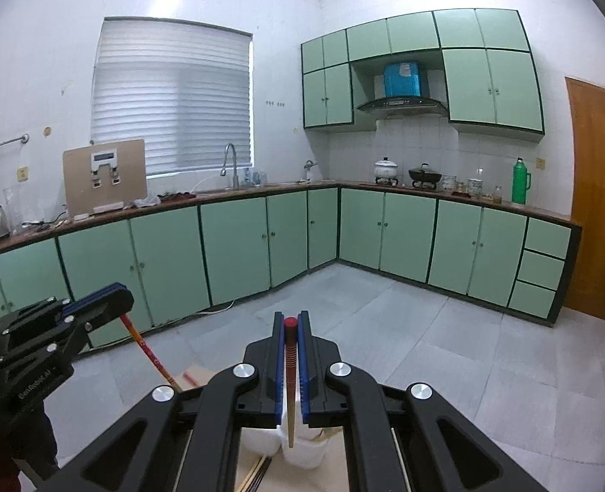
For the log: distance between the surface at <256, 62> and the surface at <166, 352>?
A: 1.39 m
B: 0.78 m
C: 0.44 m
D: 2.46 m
D
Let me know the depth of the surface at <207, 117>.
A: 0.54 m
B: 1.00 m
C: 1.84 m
C
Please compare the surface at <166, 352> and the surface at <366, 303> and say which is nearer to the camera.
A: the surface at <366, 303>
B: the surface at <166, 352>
B
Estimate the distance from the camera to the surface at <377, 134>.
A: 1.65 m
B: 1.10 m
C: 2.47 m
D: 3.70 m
C
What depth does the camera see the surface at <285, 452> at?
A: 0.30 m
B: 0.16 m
A
